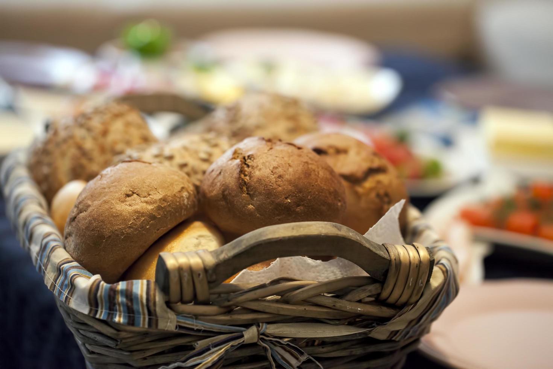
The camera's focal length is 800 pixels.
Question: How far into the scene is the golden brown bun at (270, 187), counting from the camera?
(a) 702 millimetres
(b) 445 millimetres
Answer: b

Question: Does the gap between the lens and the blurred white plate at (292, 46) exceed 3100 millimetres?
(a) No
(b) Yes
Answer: a

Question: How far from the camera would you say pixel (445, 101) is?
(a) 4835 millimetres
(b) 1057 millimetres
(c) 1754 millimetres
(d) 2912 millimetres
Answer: b

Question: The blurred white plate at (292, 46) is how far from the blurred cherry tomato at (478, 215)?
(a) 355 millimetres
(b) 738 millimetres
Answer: b

